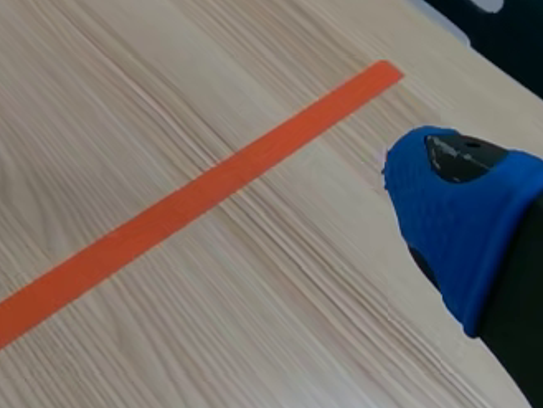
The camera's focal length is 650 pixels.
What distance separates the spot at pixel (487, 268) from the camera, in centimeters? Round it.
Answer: Roughly 10 cm.
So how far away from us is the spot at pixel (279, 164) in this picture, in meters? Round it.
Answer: The depth is 0.38 m.
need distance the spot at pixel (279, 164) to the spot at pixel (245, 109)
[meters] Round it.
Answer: 0.04 m or so.
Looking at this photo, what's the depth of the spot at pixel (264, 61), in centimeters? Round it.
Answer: The spot at pixel (264, 61) sits about 42 cm away.
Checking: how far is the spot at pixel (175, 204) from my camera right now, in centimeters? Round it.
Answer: About 35 cm from the camera.
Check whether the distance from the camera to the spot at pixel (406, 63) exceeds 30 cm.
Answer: yep
